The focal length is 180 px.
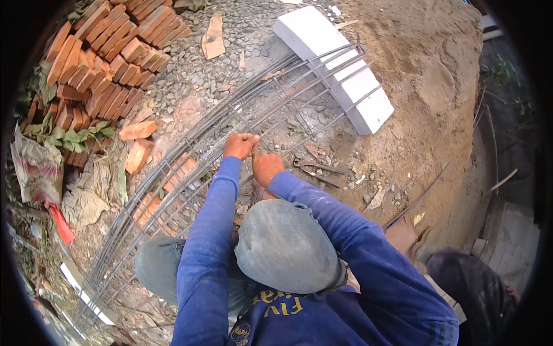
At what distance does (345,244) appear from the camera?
323 mm

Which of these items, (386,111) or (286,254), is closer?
(286,254)

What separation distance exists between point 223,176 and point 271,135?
0.313 m

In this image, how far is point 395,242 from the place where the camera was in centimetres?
71.9

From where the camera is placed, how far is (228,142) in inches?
18.08

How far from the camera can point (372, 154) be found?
2.367ft

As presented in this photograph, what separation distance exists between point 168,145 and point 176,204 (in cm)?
24.1

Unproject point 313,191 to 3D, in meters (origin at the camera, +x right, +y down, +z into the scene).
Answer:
(0.086, 0.019, 0.394)

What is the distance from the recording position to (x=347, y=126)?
0.679 metres

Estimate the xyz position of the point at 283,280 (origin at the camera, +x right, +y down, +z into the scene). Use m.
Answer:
(0.011, 0.126, 0.203)

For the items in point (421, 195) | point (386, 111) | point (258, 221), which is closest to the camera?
point (258, 221)

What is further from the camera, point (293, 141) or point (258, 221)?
point (293, 141)

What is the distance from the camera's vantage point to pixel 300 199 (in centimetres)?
39.1

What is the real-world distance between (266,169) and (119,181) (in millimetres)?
679

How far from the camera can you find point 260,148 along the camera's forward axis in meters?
0.637

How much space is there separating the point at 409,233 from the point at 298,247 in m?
0.861

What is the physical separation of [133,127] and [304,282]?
0.739m

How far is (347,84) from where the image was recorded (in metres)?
0.539

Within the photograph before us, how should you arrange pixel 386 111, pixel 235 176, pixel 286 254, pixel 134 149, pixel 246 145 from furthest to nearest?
pixel 386 111
pixel 134 149
pixel 246 145
pixel 235 176
pixel 286 254

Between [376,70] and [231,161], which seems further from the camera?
[376,70]

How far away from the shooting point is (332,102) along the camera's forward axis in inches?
25.33

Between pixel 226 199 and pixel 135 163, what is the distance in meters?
0.485

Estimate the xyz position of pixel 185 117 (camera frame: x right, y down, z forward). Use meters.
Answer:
(-0.348, -0.257, 0.596)
